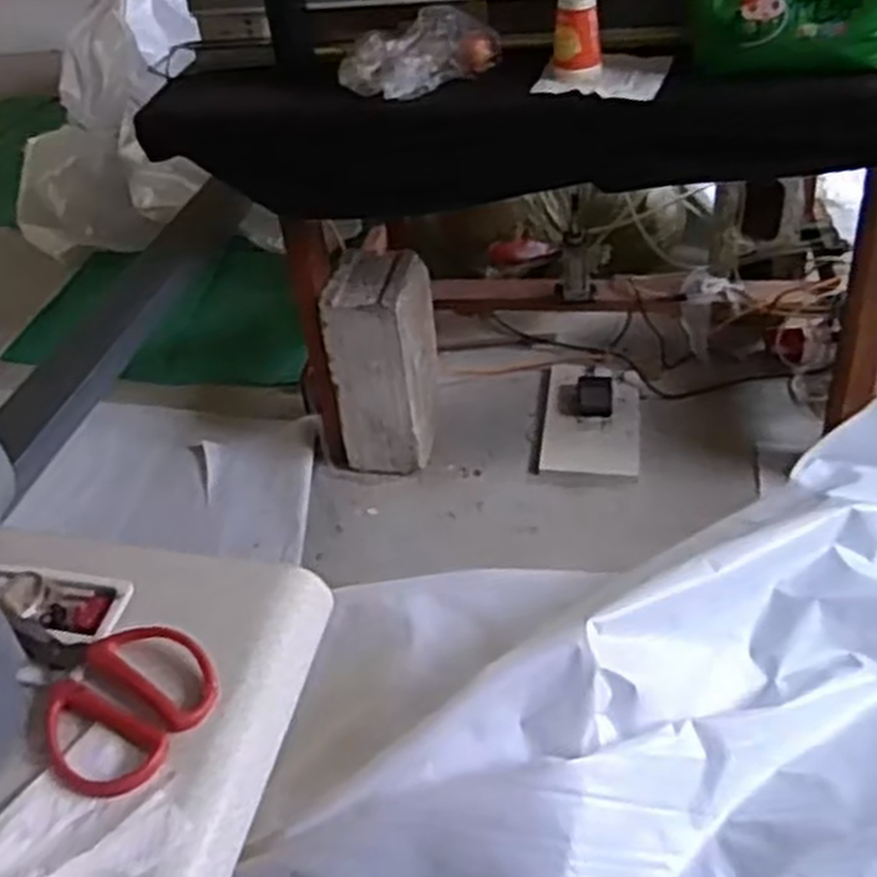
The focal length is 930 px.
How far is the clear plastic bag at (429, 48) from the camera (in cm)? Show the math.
Edge pixels: (340, 85), (489, 27)
Physical size ~ 23.5 cm
Apparent size = sqrt((489 - 340)**2 + (85 - 27)**2) = 160 px
Depth = focal length * physical size / apparent size = 930 * 23.5 / 160 = 136.6 cm
